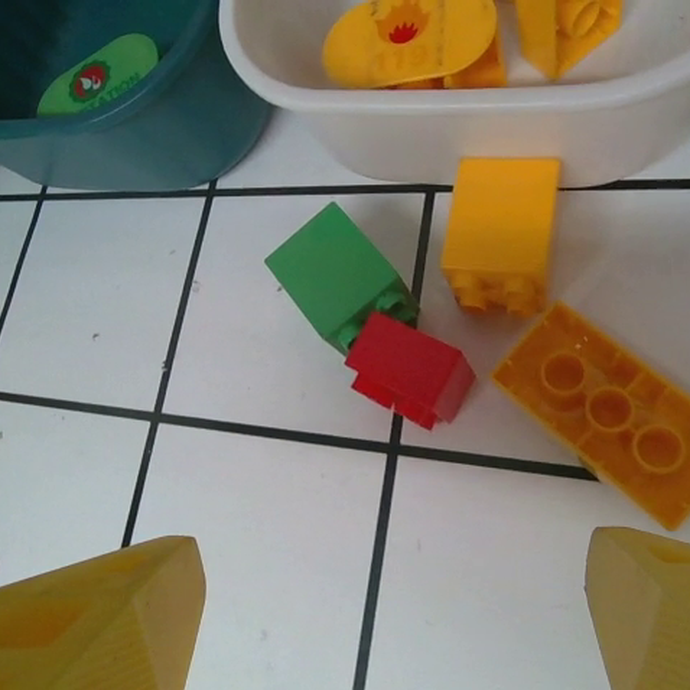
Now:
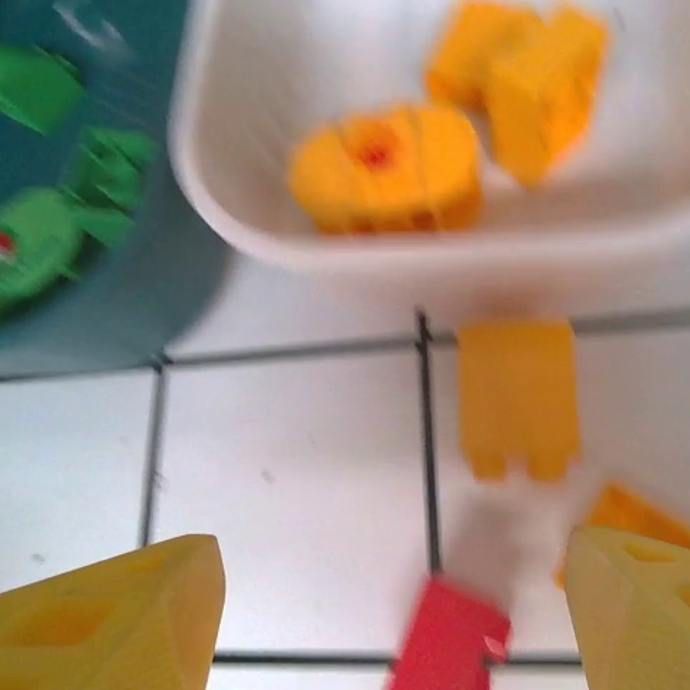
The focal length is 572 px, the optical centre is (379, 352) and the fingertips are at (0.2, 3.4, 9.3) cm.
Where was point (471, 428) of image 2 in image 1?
[452, 247]
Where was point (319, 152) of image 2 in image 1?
[351, 23]
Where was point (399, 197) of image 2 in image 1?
[416, 62]
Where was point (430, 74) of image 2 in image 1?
out of view
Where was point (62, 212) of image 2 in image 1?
[143, 55]
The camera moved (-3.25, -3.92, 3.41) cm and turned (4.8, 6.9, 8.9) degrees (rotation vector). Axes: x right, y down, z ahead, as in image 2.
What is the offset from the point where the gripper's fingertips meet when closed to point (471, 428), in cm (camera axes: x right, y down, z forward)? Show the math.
In image 1: (452, 247)
Lens distortion: small
Corrected for the turn = (452, 247) rotated by (-4.8, -6.9, -8.9) degrees = (369, 292)
Disparity in y = 292 − 428 = -136 px
Pixels from centre = 292 − 352 = -60 px
Depth = (focal length × move down − pixels from centre × move ahead) / disparity = (572 × (-3.92) − (-60) × 3.41) / (-136) = (-2242.24 − (-204.6)) / (-136) = -2037.64 / (-136) = 15.0 cm
Right of the camera = (x − centre x) × depth / focal length = (471 − 379) × 15.0 / 572 = 2.4 cm
Down from the camera = (y − centre y) × depth / focal length = (428 − 352) × 15.0 / 572 = 2.0 cm
From the fingertips = (right, down, depth) − fingertips = (2.4, 2.0, 15.0) − (0.2, 3.4, 9.3) = (2.2, -1.4, 5.7) cm
Between the fingers? no
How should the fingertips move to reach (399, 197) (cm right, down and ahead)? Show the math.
In image 1: (416, 62)
Lens distortion: small
Corrected for the turn = (416, 62) rotated by (-4.8, -6.9, -8.9) degrees = (307, 122)
Disparity in x = 307 − 399 = -92 px
Pixels from centre = 307 − 379 = -72 px
Depth = (focal length × move right − pixels from centre × move ahead) / disparity = (572 × (-3.25) − (-72) × 3.41) / (-92) = (-1859 − (-245.52)) / (-92) = -1613.48 / (-92) = 17.5 cm
Right of the camera = (x − centre x) × depth / focal length = (399 − 379) × 17.5 / 572 = 0.6 cm
Down from the camera = (y − centre y) × depth / focal length = (197 − 352) × 17.5 / 572 = -4.7 cm
From the fingertips = (right, down, depth) − fingertips = (0.6, -4.7, 17.5) − (0.2, 3.4, 9.3) = (0.4, -8.1, 8.2) cm
Between the fingers? no
